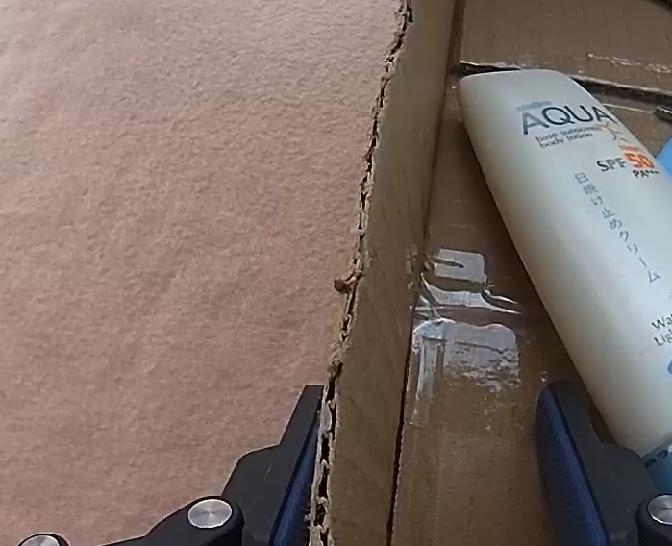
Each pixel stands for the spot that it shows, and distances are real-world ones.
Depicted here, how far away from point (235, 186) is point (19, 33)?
15.3 cm

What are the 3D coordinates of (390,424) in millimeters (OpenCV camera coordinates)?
(10, 29, 113)

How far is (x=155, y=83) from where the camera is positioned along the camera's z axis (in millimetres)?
195

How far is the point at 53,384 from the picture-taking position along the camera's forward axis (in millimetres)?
147

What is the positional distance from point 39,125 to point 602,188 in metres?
0.187

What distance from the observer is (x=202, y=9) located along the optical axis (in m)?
0.212

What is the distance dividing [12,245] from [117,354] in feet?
0.193

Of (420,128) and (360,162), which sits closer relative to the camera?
(420,128)

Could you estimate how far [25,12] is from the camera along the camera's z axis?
23.4cm

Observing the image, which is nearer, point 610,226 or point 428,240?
point 610,226

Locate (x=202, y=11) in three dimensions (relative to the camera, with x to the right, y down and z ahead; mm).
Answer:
(-55, -100, 212)

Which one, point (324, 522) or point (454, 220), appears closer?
point (324, 522)

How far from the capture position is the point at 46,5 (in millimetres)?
233

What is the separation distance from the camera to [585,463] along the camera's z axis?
3.40 inches

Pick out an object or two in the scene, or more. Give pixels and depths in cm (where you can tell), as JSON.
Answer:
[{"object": "tube", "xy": [627, 262], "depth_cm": 10.6}, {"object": "box", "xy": [391, 147]}]

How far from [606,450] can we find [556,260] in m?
0.042

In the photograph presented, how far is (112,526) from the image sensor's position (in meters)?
0.128

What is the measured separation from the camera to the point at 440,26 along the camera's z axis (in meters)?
0.152
